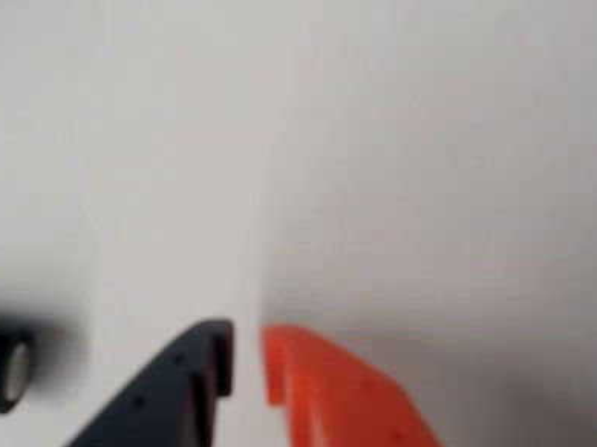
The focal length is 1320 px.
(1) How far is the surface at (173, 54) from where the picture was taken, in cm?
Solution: 11.7 cm.
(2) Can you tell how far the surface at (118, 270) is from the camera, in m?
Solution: 0.115 m.
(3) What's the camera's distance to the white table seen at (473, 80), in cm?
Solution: 11.8 cm.
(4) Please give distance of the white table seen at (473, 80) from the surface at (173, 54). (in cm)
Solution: 2.7 cm.
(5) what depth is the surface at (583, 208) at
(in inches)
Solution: 4.6 in.
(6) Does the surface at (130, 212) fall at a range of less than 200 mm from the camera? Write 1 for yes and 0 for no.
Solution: 1
